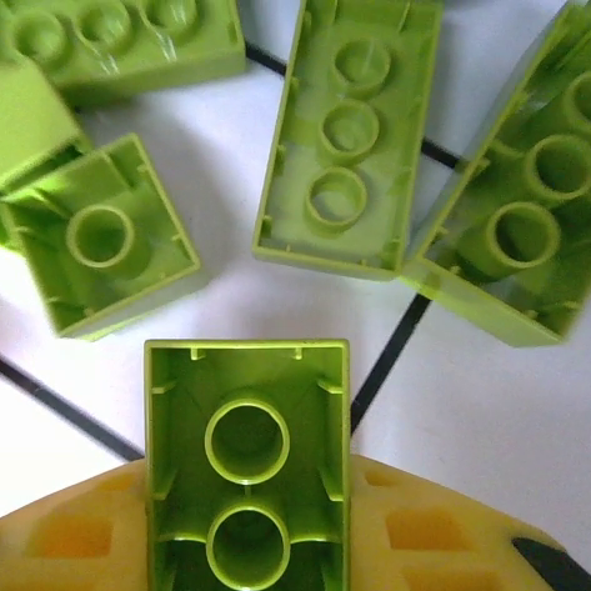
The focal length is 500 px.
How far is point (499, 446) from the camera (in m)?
0.111
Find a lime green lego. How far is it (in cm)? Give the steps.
Location: (332, 215)
Opposite edges: (278, 120), (420, 143)
Span in the image = sqrt((420 - 278)**2 + (143 - 120)**2) = 144 px
True span ~ 3.1 cm
Depth = focal length * true span / span in the image = 500 * 3.1 / 144 = 10.8 cm
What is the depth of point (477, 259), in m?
0.101
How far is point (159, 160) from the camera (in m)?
0.123
